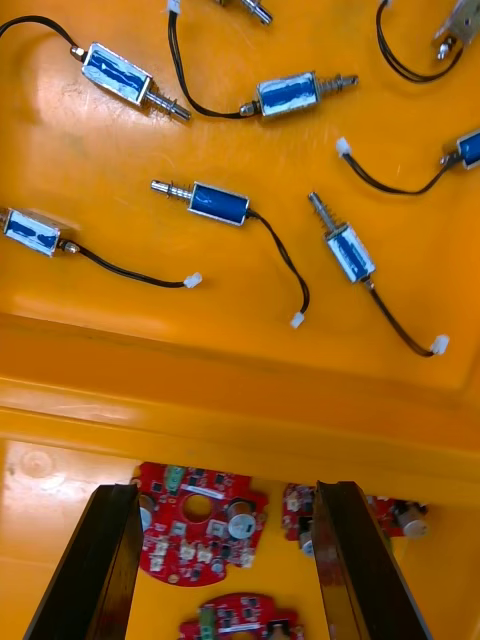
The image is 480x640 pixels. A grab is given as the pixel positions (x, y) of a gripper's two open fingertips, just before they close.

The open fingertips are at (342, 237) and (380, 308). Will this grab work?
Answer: No

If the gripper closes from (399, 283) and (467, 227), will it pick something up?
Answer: No

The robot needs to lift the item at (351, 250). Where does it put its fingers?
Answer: [[331, 303], [393, 242]]

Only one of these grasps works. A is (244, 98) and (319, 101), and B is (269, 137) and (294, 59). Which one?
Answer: B

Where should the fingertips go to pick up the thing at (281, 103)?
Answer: [[288, 58], [304, 135]]

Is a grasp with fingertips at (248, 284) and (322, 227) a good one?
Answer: No

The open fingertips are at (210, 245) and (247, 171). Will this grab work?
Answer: Yes

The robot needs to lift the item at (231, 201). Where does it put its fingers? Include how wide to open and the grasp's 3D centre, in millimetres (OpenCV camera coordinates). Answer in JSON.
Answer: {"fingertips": [[231, 252], [278, 204]], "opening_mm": 36, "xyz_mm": [13, -44, 215]}

